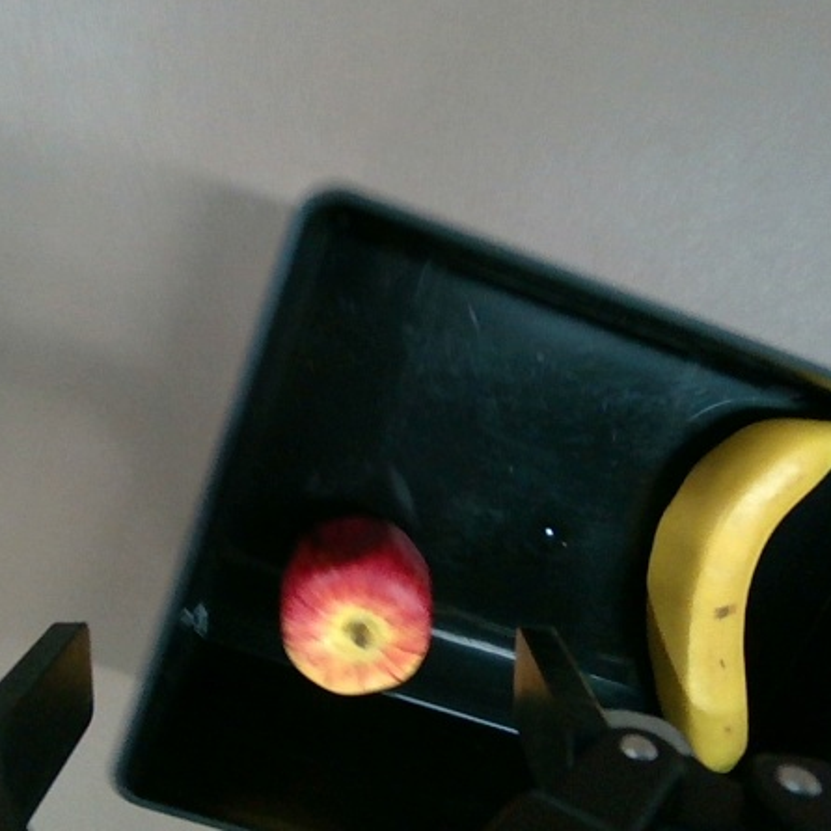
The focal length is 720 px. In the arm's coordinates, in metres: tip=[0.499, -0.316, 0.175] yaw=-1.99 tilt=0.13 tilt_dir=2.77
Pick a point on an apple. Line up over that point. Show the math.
Apple: pixel (356, 604)
Going straight down, the gripper lands at: (324, 441)
Gap right in the image ≈ 0.014 m
Gap up in the image ≈ -0.049 m
Image right, in the arm's axes = (cos(yaw), sin(yaw)) = (cos(-1.99), sin(-1.99)) = (-0.407, -0.913)
Image up, in the arm's axes = (-sin(yaw), cos(yaw)) = (0.913, -0.407)
Move = gap right × image right + gap up × image up = 0.014 × (-0.407, -0.913) + (-0.049) × (0.913, -0.407) = (-0.050, 0.007) m
Goal = tip + move = (0.499, -0.316) + (-0.050, 0.007) = (0.449, -0.309) m
Distance to move = √((-0.050)² + 0.007²) = 0.050 m
Lined up to begin with (within 0.02 m)? 0.050 ≥ 0.02, so no
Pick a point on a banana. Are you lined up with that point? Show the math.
Banana: pixel (718, 582)
Going straight down, the gripper lands at: (324, 441)
Gap right in the image ≈ 0.173 m
Gap up in the image ≈ -0.056 m
Image right, in the arm's axes = (cos(yaw), sin(yaw)) = (cos(-1.99), sin(-1.99)) = (-0.407, -0.913)
Image up, in the arm's axes = (-sin(yaw), cos(yaw)) = (0.913, -0.407)
Move = gap right × image right + gap up × image up = 0.173 × (-0.407, -0.913) + (-0.056) × (0.913, -0.407) = (-0.122, -0.135) m
Goal = tip + move = (0.499, -0.316) + (-0.122, -0.135) = (0.377, -0.451) m
Distance to move = √((-0.122)² + (-0.135)²) = 0.182 m
Lined up (within 0.02 m)? 0.182 ≥ 0.02, so no
